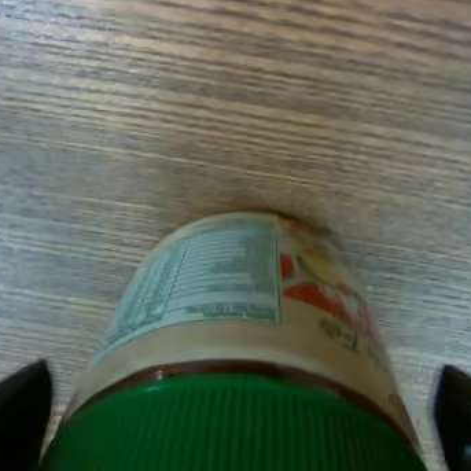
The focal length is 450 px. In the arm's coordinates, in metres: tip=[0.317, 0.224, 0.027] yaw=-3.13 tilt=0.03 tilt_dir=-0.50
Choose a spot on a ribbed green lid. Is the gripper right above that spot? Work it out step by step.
Ribbed green lid: pixel (190, 422)
Spot straight below the gripper: (247, 290)
Offset right in the image ≈ -0.005 m
Offset up in the image ≈ 0.024 m, ignoring height (the point only appears below the landing spot because of the viewpoint)
Image right, in the arm's axes = (cos(yaw), sin(yaw)) = (cos(-3.13), sin(-3.13)) = (-1.000, -0.012)
Image up, in the arm's axes = (-sin(yaw), cos(yaw)) = (0.012, -1.000)
Move = offset right * image right + offset up * image up = -0.005 * (-1.000, -0.012) + 0.024 * (0.012, -1.000) = (0.005, -0.024) m
Goal = tip + move = (0.317, 0.224) + (0.005, -0.024) = (0.322, 0.200) m
Length of the move = sqrt(0.005^2 + (-0.024)^2) = 0.025 m
Lined up (within 0.02 m)? 0.025 >= 0.02, so no
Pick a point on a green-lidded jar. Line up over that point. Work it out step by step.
Green-lidded jar: pixel (239, 381)
Spot straight below the gripper: (247, 290)
Offset right in the image ≈ 0.001 m
Offset up in the image ≈ 0.026 m, ignoring height (the point only appears below the landing spot because of the viewpoint)
Image right, in the arm's axes = (cos(yaw), sin(yaw)) = (cos(-3.13), sin(-3.13)) = (-1.000, -0.012)
Image up, in the arm's axes = (-sin(yaw), cos(yaw)) = (0.012, -1.000)
Move = offset right * image right + offset up * image up = 0.001 * (-1.000, -0.012) + 0.026 * (0.012, -1.000) = (-0.001, -0.026) m
Goal = tip + move = (0.317, 0.224) + (-0.001, -0.026) = (0.316, 0.198) m
Length of the move = sqrt((-0.001)^2 + (-0.026)^2) = 0.026 m
Already lined up (within 0.02 m)? 0.026 >= 0.02, so no
